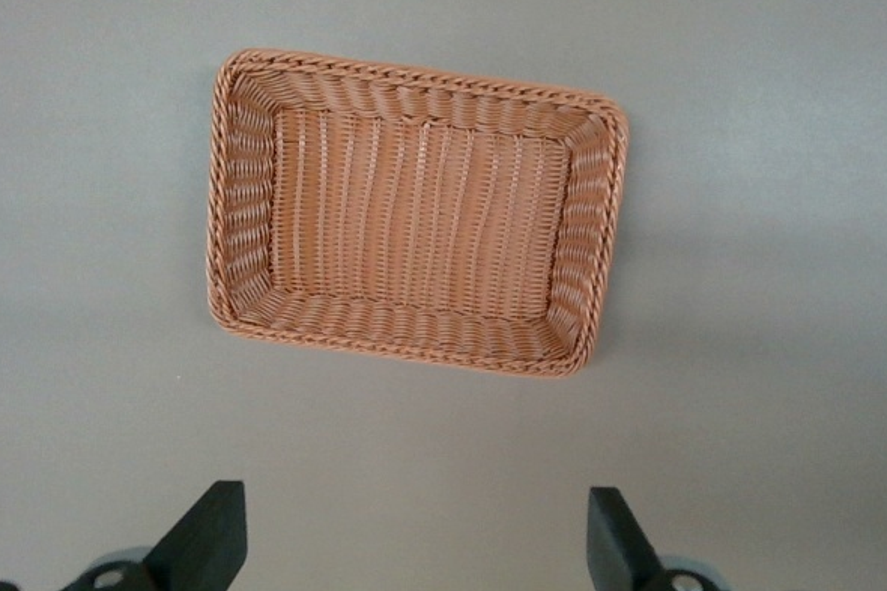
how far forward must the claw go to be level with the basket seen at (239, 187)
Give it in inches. 14.2 inches
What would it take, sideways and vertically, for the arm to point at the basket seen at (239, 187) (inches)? Left by 7.1 inches; up by 5.1 inches
